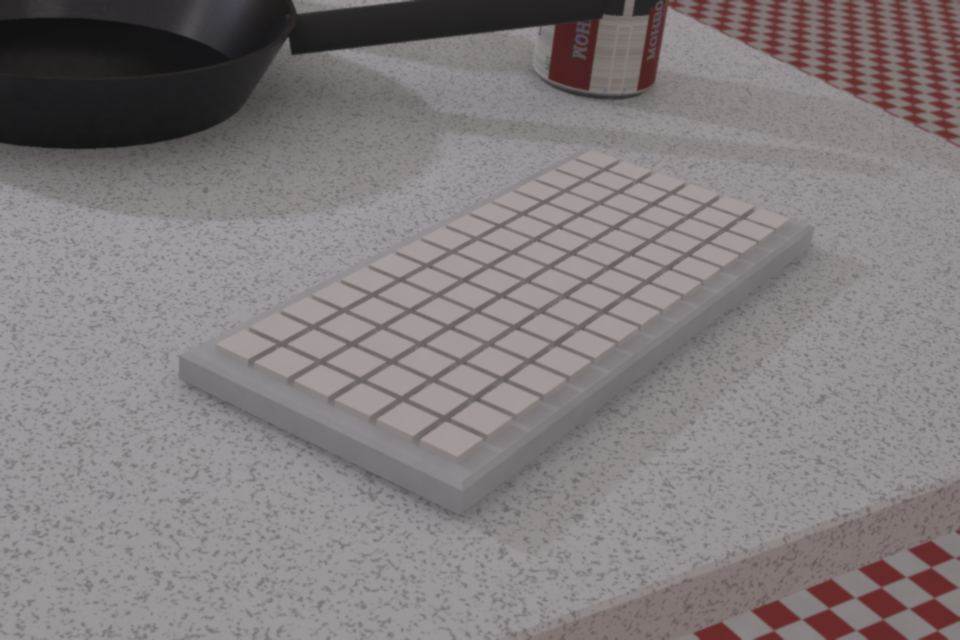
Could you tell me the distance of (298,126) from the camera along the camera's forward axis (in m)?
0.845

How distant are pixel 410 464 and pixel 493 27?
385mm

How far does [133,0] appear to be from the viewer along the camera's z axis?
3.110 feet

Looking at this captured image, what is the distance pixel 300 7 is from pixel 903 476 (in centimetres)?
56.4

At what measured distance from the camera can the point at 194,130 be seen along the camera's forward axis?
2.683 ft

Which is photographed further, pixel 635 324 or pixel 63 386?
pixel 635 324

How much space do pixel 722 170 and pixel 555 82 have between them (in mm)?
129

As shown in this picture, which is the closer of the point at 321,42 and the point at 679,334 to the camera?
the point at 679,334

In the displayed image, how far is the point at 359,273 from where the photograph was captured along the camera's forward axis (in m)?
0.665

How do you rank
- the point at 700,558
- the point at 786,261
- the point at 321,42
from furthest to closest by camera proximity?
the point at 321,42
the point at 786,261
the point at 700,558

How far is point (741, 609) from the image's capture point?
56.3 cm

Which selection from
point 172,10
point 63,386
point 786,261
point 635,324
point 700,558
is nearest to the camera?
point 700,558

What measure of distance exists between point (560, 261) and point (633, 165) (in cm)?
12.1

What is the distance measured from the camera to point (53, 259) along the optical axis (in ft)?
2.241

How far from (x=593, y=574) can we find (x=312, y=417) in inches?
4.62

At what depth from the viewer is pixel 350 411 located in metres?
0.573

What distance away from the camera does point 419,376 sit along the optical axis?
0.596m

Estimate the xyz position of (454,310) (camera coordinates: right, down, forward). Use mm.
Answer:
(-10, -4, 645)

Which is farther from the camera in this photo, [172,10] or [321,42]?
[172,10]

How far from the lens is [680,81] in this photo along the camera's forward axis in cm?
97.6

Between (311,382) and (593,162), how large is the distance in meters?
0.267

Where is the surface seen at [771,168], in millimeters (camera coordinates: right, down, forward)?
(158, -82, 866)

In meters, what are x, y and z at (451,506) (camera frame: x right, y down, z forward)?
(-0.010, 0.064, 0.548)
